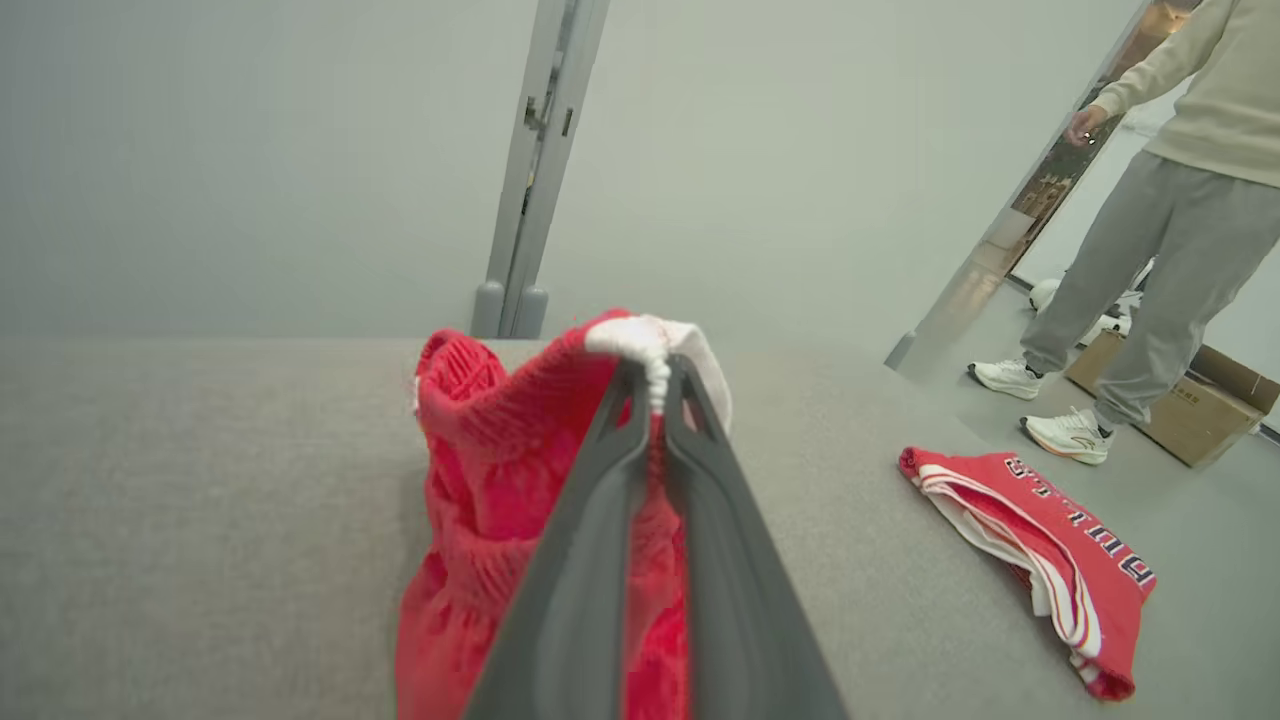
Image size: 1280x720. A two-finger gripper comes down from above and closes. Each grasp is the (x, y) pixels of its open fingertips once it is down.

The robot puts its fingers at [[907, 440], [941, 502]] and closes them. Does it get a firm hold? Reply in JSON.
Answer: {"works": true}

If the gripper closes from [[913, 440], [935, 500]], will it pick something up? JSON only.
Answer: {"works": true}

